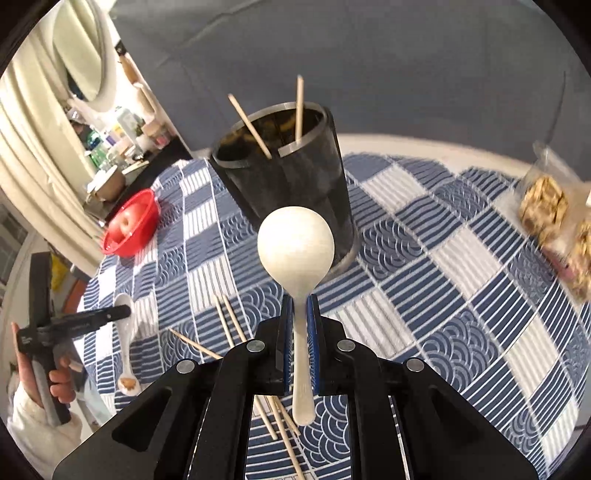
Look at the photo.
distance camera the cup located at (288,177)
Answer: About 0.148 metres.
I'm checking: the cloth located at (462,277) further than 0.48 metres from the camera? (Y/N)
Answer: N.
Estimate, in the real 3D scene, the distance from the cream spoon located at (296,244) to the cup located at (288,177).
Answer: About 0.055 metres.
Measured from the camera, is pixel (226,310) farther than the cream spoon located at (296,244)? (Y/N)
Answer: Y.
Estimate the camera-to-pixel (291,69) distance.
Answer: About 0.317 metres.
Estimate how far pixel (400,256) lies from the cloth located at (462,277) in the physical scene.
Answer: About 0.079 metres.
